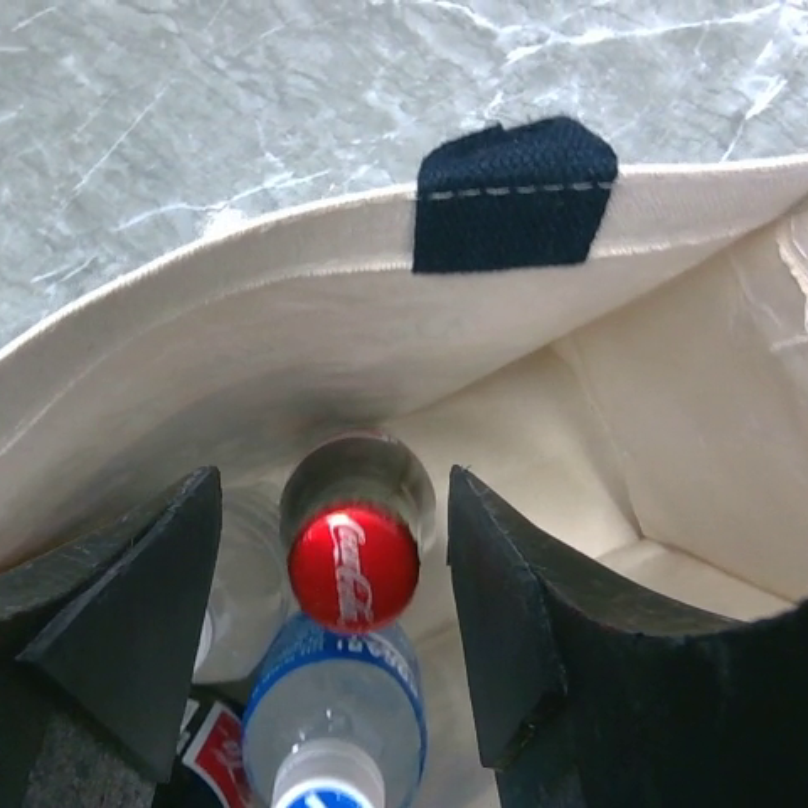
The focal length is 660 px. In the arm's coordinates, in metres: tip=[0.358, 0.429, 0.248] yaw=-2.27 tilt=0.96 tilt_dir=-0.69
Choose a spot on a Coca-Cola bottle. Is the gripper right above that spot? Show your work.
Coca-Cola bottle: at (359, 497)
Going straight down, the gripper lands at: (330, 482)
Error right in the image ≈ 0.006 m
Error up in the image ≈ -0.003 m
Image right, in the arm's axes = (cos(yaw), sin(yaw)) = (cos(-2.27), sin(-2.27)) = (-0.644, -0.765)
Image up, in the arm's axes = (-sin(yaw), cos(yaw)) = (0.765, -0.644)
Move = error right × image right + error up × image up = 0.006 × (-0.644, -0.765) + (-0.003) × (0.765, -0.644) = (-0.006, -0.003) m
Target = tip + move = (0.358, 0.429) + (-0.006, -0.003) = (0.352, 0.426) m
Length of the move = √((-0.006)² + (-0.003)²) = 0.007 m
Lined up (within 0.02 m)? 0.007 < 0.02, so yes
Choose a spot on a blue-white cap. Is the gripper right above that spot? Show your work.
Blue-white cap: at (329, 773)
Going straight down, the gripper lands at: (330, 482)
Error right in the image ≈ -0.002 m
Error up in the image ≈ -0.076 m
Image right, in the arm's axes = (cos(yaw), sin(yaw)) = (cos(-2.27), sin(-2.27)) = (-0.644, -0.765)
Image up, in the arm's axes = (-sin(yaw), cos(yaw)) = (0.765, -0.644)
Move = error right × image right + error up × image up = -0.002 × (-0.644, -0.765) + (-0.076) × (0.765, -0.644) = (-0.057, 0.050) m
Target = tip + move = (0.358, 0.429) + (-0.057, 0.050) = (0.301, 0.479) m
Length of the move = √((-0.057)² + 0.050²) = 0.076 m
Lined up (within 0.02 m)? 0.076 ≥ 0.02, so no
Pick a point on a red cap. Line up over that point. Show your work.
Red cap: at (354, 556)
Going straight down, the gripper lands at: (330, 482)
Error right in the image ≈ 0.006 m
Error up in the image ≈ -0.013 m
Image right, in the arm's axes = (cos(yaw), sin(yaw)) = (cos(-2.27), sin(-2.27)) = (-0.644, -0.765)
Image up, in the arm's axes = (-sin(yaw), cos(yaw)) = (0.765, -0.644)
Move = error right × image right + error up × image up = 0.006 × (-0.644, -0.765) + (-0.013) × (0.765, -0.644) = (-0.014, 0.004) m
Target = tip + move = (0.358, 0.429) + (-0.014, 0.004) = (0.344, 0.433) m
Length of the move = √((-0.014)² + 0.004²) = 0.015 m
Already lined up (within 0.02 m)? 0.015 < 0.02, so yes
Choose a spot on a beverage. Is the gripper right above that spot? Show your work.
Beverage: at (335, 736)
Going straight down, the gripper lands at: (330, 482)
Error right in the image ≈ -0.002 m
Error up in the image ≈ -0.078 m
Image right, in the arm's axes = (cos(yaw), sin(yaw)) = (cos(-2.27), sin(-2.27)) = (-0.644, -0.765)
Image up, in the arm's axes = (-sin(yaw), cos(yaw)) = (0.765, -0.644)
Move = error right × image right + error up × image up = -0.002 × (-0.644, -0.765) + (-0.078) × (0.765, -0.644) = (-0.058, 0.052) m
Target = tip + move = (0.358, 0.429) + (-0.058, 0.052) = (0.300, 0.481) m
Length of the move = √((-0.058)² + 0.052²) = 0.078 m
Lined up (within 0.02 m)? 0.078 ≥ 0.02, so no
